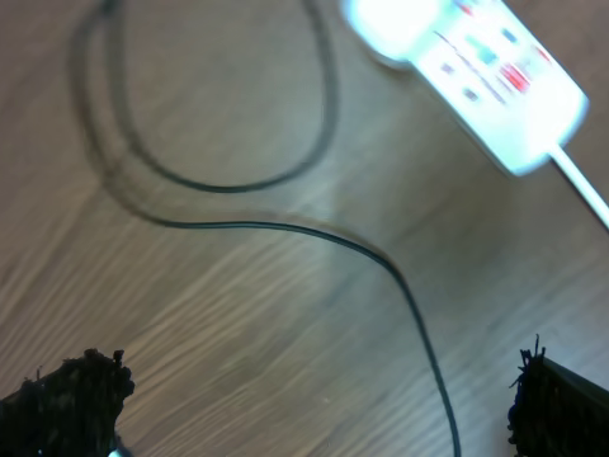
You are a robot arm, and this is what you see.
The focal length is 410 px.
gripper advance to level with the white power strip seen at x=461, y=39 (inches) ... 8.2
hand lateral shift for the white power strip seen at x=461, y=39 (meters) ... right 0.084
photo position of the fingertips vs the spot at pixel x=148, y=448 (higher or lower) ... higher
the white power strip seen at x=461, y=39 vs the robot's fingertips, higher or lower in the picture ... higher
